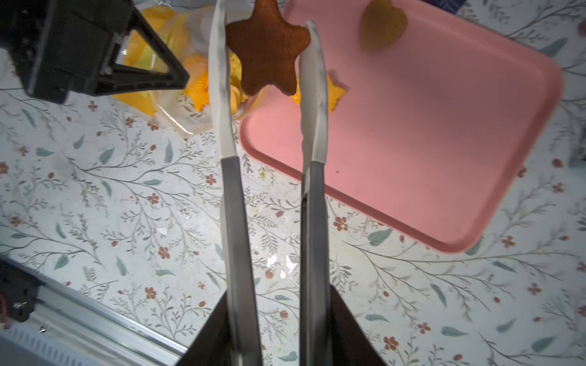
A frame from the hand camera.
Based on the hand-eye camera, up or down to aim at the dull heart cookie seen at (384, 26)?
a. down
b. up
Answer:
b.
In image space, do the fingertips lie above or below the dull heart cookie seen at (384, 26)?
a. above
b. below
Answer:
b.
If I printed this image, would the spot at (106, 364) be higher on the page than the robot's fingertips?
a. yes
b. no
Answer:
b.
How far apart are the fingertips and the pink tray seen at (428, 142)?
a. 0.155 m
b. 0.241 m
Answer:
b.
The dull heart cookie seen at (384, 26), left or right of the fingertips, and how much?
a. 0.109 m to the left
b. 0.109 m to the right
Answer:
b.
